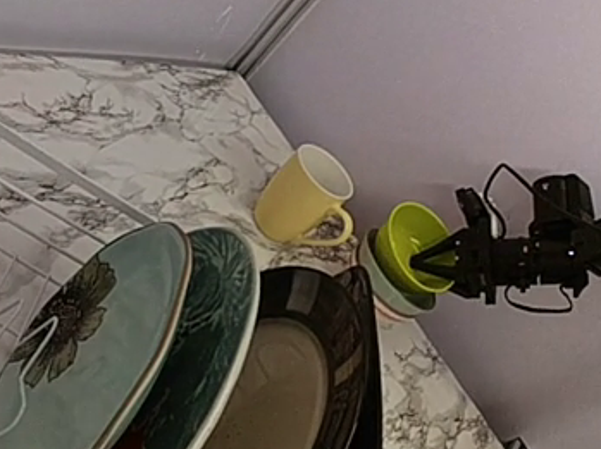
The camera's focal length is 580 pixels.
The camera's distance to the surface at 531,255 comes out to 622 mm.
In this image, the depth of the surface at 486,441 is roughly 718 mm.
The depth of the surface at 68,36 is 649 mm.
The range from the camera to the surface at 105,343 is 280 mm.
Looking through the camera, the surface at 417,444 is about 622 mm away.
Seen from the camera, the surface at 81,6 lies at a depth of 623 mm.
